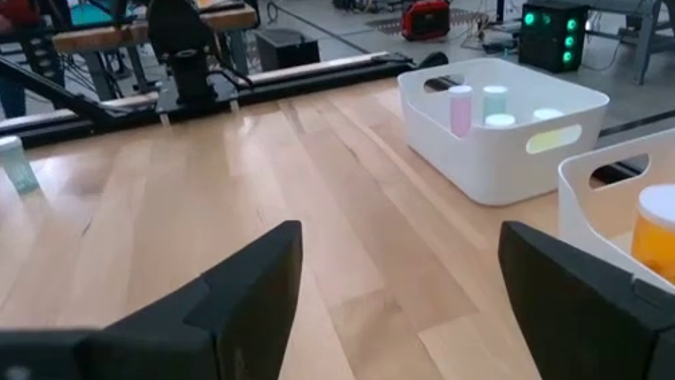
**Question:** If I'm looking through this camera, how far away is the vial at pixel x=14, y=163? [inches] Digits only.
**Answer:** 20.5

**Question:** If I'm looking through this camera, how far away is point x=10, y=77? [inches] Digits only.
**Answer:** 21.9

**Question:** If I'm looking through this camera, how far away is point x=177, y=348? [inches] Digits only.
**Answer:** 2.1

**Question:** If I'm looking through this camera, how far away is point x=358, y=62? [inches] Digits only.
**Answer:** 31.6

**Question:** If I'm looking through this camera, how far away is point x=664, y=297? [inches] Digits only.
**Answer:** 2.5

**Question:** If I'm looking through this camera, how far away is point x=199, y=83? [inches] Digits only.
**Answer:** 27.1

